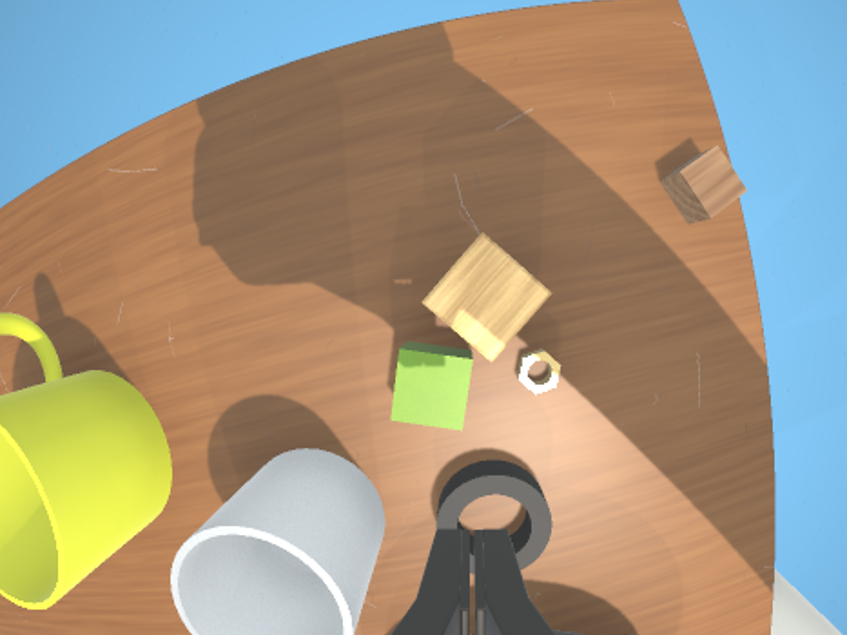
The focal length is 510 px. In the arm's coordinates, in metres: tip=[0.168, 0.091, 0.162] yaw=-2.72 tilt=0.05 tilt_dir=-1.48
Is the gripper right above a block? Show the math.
Block: pixel (432, 385)
Where the gripper would land: (466, 412)
Gap right in the picture ≈ -0.013 m
Gap up in the picture ≈ 0.018 m
Picture right, in the arm's axes = (cos(yaw), sin(yaw)) = (cos(-2.72), sin(-2.72)) = (-0.912, -0.409)
Picture up, in the arm's axes = (-sin(yaw), cos(yaw)) = (0.409, -0.912)
Move = gap right × picture right + gap up × picture up = -0.013 × (-0.912, -0.409) + 0.018 × (0.409, -0.912) = (0.019, -0.011) m
Target = tip + move = (0.168, 0.091) + (0.019, -0.011) = (0.187, 0.080) m
Length of the move = √(0.019² + (-0.011)²) = 0.022 m
Lined up (within 0.02 m)? 0.022 ≥ 0.02, so no
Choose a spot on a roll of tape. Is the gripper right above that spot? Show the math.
Roll of tape: pixel (499, 483)
Where the gripper would land: (466, 412)
Gap right in the picture ≈ 0.013 m
Gap up in the picture ≈ -0.025 m
Picture right, in the arm's axes = (cos(yaw), sin(yaw)) = (cos(-2.72), sin(-2.72)) = (-0.912, -0.409)
Picture up, in the arm's axes = (-sin(yaw), cos(yaw)) = (0.409, -0.912)
Move = gap right × picture right + gap up × picture up = 0.013 × (-0.912, -0.409) + (-0.025) × (0.409, -0.912) = (-0.022, 0.017) m
Target = tip + move = (0.168, 0.091) + (-0.022, 0.017) = (0.146, 0.108) m
Length of the move = √((-0.022)² + 0.017²) = 0.028 m
Lined up (within 0.02 m)? 0.028 ≥ 0.02, so no
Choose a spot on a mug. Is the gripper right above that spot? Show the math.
Mug: pixel (271, 586)
Where the gripper would land: (466, 412)
Gap right in the picture ≈ -0.089 m
Gap up in the picture ≈ -0.076 m
Picture right, in the arm's axes = (cos(yaw), sin(yaw)) = (cos(-2.72), sin(-2.72)) = (-0.912, -0.409)
Picture up, in the arm's axes = (-sin(yaw), cos(yaw)) = (0.409, -0.912)
Move = gap right × picture right + gap up × picture up = -0.089 × (-0.912, -0.409) + (-0.076) × (0.409, -0.912) = (0.050, 0.106) m
Target = tip + move = (0.168, 0.091) + (0.050, 0.106) = (0.218, 0.197) m
Length of the move = √(0.050² + 0.106²) = 0.117 m
Lined up (within 0.02 m)? 0.117 ≥ 0.02, so no
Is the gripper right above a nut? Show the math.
Nut: pixel (546, 380)
Where the gripper would land: (466, 412)
Gap right in the picture ≈ 0.034 m
Gap up in the picture ≈ 0.015 m
Picture right, in the arm's axes = (cos(yaw), sin(yaw)) = (cos(-2.72), sin(-2.72)) = (-0.912, -0.409)
Picture up, in the arm's axes = (-sin(yaw), cos(yaw)) = (0.409, -0.912)
Move = gap right × picture right + gap up × picture up = 0.034 × (-0.912, -0.409) + 0.015 × (0.409, -0.912) = (-0.025, -0.028) m
Target = tip + move = (0.168, 0.091) + (-0.025, -0.028) = (0.143, 0.063) m
Length of the move = √((-0.025)² + (-0.028)²) = 0.038 m
Lined up (within 0.02 m)? 0.038 ≥ 0.02, so no
